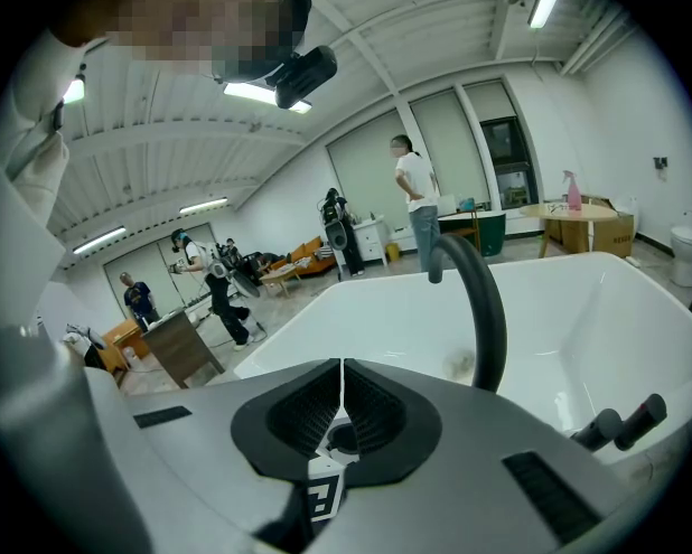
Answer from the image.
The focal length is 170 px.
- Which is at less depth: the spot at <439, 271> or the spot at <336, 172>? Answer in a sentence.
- In this photo, of the spot at <439, 271> and the spot at <336, 172>, the one closer to the camera is the spot at <439, 271>.
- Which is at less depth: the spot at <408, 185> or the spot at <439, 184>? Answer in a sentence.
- In this photo, of the spot at <408, 185> and the spot at <439, 184>, the one closer to the camera is the spot at <408, 185>.
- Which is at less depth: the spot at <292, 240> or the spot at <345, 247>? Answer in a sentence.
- In this photo, of the spot at <292, 240> and the spot at <345, 247>, the one closer to the camera is the spot at <345, 247>.
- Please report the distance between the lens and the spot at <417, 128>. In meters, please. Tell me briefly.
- The spot at <417, 128> sits 1.99 metres from the camera.
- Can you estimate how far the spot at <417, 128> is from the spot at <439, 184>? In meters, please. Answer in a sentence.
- A string stretched from the spot at <439, 184> to the spot at <417, 128> would measure 0.96 metres.
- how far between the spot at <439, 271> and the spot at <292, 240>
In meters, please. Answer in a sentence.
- A string stretched from the spot at <439, 271> to the spot at <292, 240> would measure 4.18 metres.
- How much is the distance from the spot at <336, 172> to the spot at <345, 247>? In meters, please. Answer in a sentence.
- The Euclidean distance from the spot at <336, 172> to the spot at <345, 247> measures 1.59 metres.
